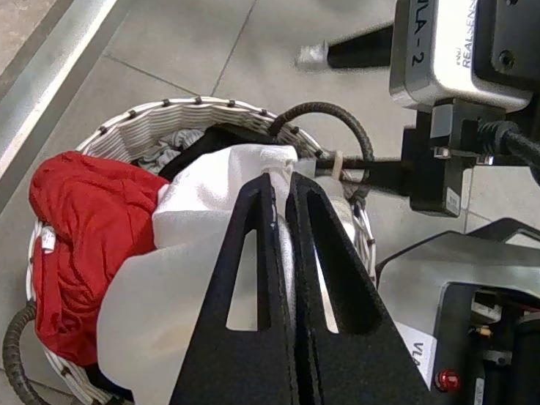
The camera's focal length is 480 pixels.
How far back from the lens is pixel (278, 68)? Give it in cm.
Approximately 106.0 centimeters.
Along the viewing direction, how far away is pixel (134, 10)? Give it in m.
1.004 meters.
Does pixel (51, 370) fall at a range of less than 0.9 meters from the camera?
Yep
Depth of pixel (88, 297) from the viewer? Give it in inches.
16.9 inches.
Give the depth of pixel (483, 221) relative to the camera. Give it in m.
The camera is 1.060 meters from pixel (483, 221).
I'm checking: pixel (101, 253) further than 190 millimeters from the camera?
Yep
